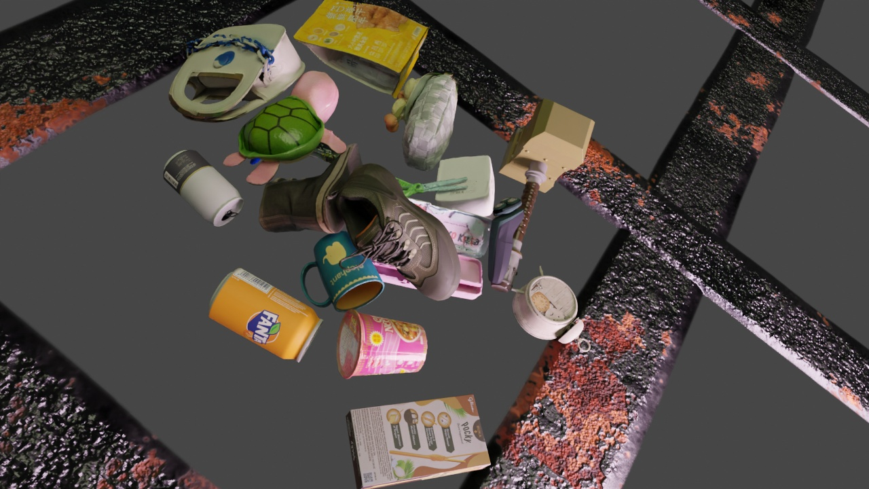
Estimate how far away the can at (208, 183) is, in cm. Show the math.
Edge pixels: (171, 156), (234, 218)
True span ≈ 13.3 cm
Span in the image = √((234 − 171)² + (218 − 156)²) = 88 px
Focal length ≈ 620 px
Distance from the camera = focal length × true span / span in the image = 620 × 13.3 / 88 = 93.7 cm
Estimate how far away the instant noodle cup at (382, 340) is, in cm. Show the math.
Edge pixels: (337, 344), (427, 344)
True span ≈ 13.0 cm
Span in the image = 427 − 337 = 90 px
Distance from the camera = focal length × true span / span in the image = 620 × 13.0 / 90 = 89.6 cm
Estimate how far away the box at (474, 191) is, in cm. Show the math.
Edge pixels: (479, 155), (479, 216)
True span ≈ 10.7 cm
Span in the image = 216 − 155 = 61 px
Distance from the camera = focal length × true span / span in the image = 620 × 10.7 / 61 = 108.8 cm
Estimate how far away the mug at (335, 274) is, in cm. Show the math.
Edge pixels: (317, 241), (370, 302)
True span ≈ 12.2 cm
Span in the image = √((370 − 317)² + (302 − 241)²) = 81 px
Distance from the camera = focal length × true span / span in the image = 620 × 12.2 / 81 = 93.4 cm
